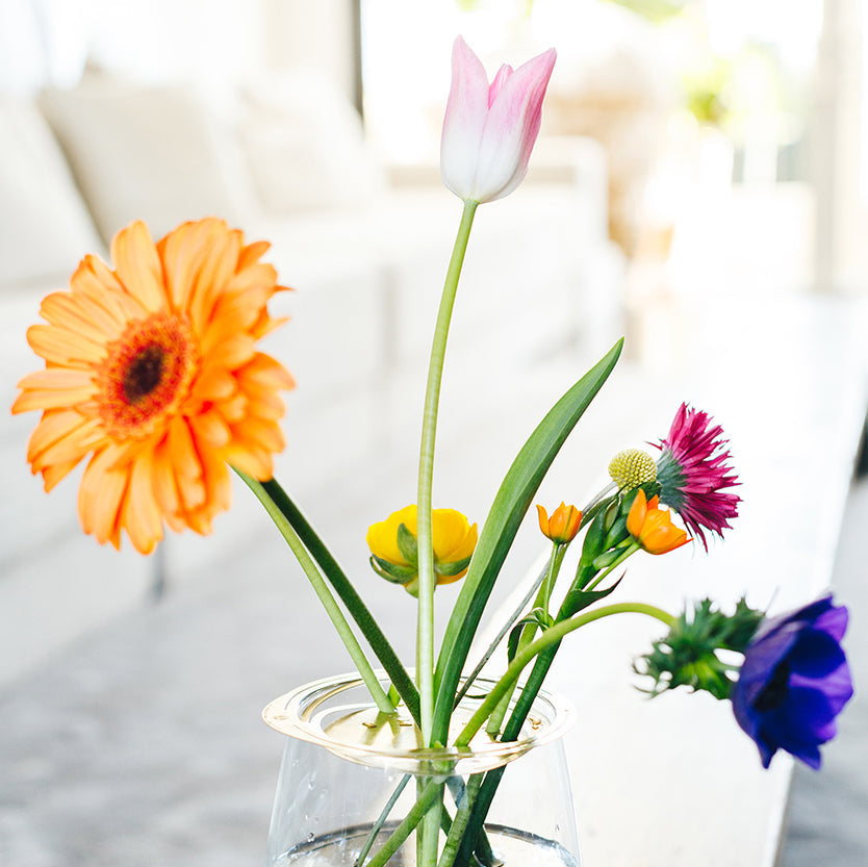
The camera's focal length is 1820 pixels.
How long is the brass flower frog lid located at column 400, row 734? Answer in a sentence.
In the real world, the longest dimension of the brass flower frog lid located at column 400, row 734 is about 4.5 inches.
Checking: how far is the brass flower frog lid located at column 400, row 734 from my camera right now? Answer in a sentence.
The distance from the camera to the brass flower frog lid located at column 400, row 734 comes out to 27.3 inches.
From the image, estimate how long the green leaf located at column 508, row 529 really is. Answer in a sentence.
The longest visible dimension of the green leaf located at column 508, row 529 is 6.2 inches.
